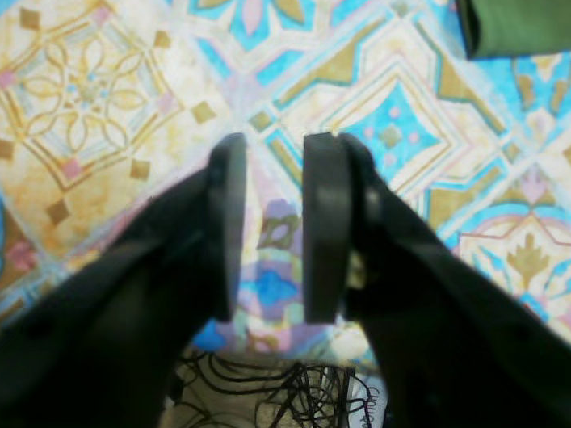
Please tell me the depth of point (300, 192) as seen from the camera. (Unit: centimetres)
17.6 cm
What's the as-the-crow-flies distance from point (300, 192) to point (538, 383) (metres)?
0.128 m
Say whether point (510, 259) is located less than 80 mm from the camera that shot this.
no
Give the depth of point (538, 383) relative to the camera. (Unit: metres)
0.054 m
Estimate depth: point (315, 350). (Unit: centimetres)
17.6 cm
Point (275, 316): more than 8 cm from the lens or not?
yes
